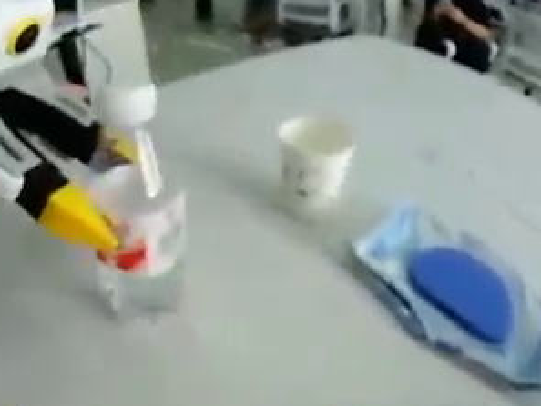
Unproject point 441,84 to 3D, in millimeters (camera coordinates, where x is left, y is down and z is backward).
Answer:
(-385, -260, -762)

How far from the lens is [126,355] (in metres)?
0.246

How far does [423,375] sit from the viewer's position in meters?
0.250

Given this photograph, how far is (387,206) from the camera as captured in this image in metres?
0.403

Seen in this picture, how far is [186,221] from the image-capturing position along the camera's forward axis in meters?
0.368

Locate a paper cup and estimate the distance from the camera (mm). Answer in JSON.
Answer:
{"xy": [317, 162], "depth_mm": 330}

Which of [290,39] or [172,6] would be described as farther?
[172,6]

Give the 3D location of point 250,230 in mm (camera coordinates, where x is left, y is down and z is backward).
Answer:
(19, 25, -361)

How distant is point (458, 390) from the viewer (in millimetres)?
240

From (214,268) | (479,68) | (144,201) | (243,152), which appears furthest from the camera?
(479,68)

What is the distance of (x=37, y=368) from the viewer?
0.225 meters

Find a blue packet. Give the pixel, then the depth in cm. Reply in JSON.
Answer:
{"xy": [467, 292], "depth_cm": 29.8}

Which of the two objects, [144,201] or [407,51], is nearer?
[144,201]

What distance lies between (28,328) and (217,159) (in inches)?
11.37

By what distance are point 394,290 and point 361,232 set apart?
79 millimetres

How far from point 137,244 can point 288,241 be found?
0.167 m

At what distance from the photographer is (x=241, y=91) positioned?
0.640m

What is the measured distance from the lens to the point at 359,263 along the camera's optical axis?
337mm

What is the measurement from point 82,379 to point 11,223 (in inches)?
8.97
